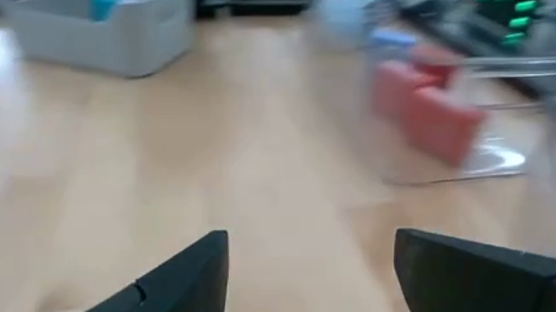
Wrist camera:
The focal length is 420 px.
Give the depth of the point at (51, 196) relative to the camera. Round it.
29cm.
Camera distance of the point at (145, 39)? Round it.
44cm.
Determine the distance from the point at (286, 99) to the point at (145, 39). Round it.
16cm.
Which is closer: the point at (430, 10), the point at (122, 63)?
The point at (122, 63).
